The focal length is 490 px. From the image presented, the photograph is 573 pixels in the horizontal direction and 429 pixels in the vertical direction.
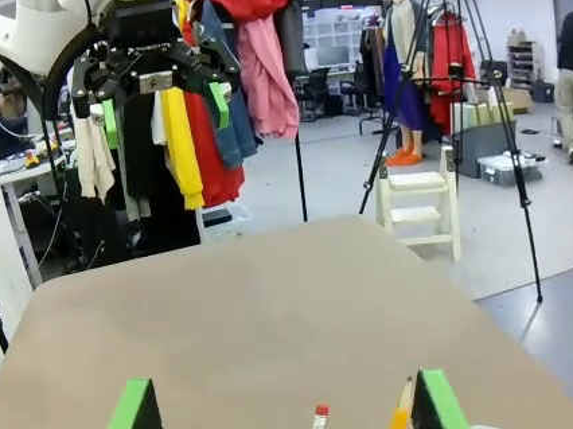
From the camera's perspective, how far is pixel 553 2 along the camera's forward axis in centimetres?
538.7

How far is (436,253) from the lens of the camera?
2791 mm

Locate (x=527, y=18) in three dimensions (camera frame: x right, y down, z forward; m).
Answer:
(3.116, -2.588, 5.473)

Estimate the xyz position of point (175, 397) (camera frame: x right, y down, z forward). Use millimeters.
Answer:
(-115, 188, 471)

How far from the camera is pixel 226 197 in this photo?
1.950 metres

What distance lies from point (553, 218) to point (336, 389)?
3.112m

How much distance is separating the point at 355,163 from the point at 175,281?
4.063m

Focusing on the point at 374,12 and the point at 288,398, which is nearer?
the point at 288,398

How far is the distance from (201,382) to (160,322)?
0.150 meters

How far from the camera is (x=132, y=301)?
67.8 centimetres

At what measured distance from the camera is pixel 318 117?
604.2 centimetres

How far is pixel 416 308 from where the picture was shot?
0.570 meters

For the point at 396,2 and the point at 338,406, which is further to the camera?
the point at 396,2

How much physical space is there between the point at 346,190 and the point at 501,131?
1.524 meters

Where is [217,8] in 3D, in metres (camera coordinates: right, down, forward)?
(-0.260, -0.788, 1.746)

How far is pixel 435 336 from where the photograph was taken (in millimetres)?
509

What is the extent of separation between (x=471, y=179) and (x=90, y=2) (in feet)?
13.040

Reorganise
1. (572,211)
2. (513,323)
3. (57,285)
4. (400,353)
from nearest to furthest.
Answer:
(400,353) < (57,285) < (513,323) < (572,211)

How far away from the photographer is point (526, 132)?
17.028ft

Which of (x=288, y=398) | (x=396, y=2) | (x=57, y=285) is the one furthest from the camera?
(x=396, y=2)

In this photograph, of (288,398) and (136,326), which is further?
(136,326)

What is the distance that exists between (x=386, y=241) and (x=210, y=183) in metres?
1.226

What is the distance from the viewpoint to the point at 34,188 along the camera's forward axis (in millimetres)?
3335
